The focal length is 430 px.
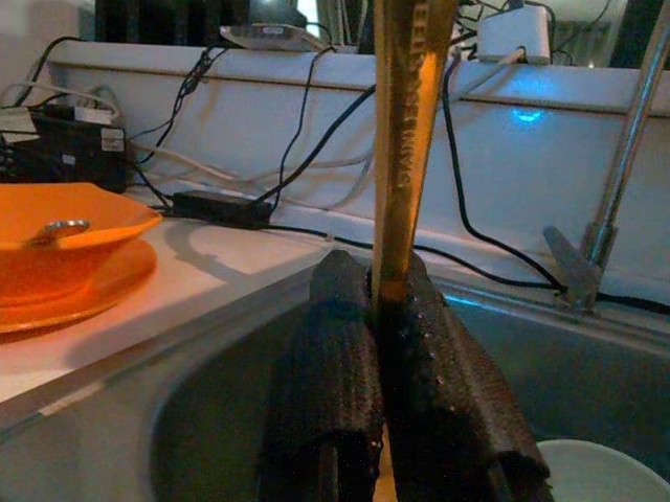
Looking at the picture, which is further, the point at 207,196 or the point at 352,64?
the point at 207,196

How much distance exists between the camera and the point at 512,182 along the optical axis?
1.585ft

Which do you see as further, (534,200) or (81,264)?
(534,200)

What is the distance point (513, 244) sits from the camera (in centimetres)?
50.0

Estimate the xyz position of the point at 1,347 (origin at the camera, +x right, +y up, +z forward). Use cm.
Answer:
(-19.2, -5.8, 24.2)

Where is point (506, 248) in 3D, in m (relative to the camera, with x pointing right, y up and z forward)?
(0.190, -0.001, 0.470)

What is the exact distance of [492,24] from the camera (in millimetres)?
435

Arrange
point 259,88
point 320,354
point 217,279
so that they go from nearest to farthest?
1. point 320,354
2. point 217,279
3. point 259,88

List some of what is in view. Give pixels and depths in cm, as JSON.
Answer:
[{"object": "brass utensil handle", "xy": [407, 135], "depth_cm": 5.9}]

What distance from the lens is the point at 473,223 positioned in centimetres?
51.2

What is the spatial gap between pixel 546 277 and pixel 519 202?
0.090 metres

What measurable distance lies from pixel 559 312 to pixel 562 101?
8.53 inches

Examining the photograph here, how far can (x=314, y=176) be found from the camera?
59.5 centimetres

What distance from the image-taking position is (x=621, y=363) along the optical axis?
0.398m

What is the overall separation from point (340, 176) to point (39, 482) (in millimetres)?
477

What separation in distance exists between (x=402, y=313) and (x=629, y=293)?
50.7cm

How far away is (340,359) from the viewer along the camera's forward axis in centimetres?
6.1

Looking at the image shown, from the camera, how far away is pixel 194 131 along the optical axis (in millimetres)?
664
